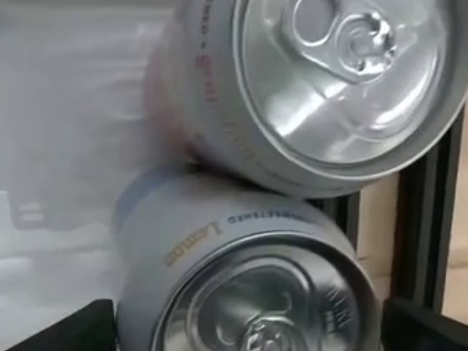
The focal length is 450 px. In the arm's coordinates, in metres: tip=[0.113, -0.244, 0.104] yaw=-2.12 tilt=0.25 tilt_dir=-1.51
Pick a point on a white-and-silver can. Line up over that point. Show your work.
White-and-silver can: pixel (251, 320)
Where the gripper would land: (255, 316)
Offset right in the image ≈ -0.004 m
Offset up in the image ≈ 0.003 m
Image right, in the arm's axes = (cos(yaw), sin(yaw)) = (cos(-2.12), sin(-2.12)) = (-0.522, -0.853)
Image up, in the arm's axes = (-sin(yaw), cos(yaw)) = (0.853, -0.522)
Move = offset right × image right + offset up × image up = -0.004 × (-0.522, -0.853) + 0.003 × (0.853, -0.522) = (0.005, 0.002) m
New position = tip + move = (0.113, -0.244) + (0.005, 0.002) = (0.118, -0.242) m
Length of the move = √(0.005² + 0.002²) = 0.005 m
Lined up before the move (within 0.02 m)? 0.005 < 0.02, so yes
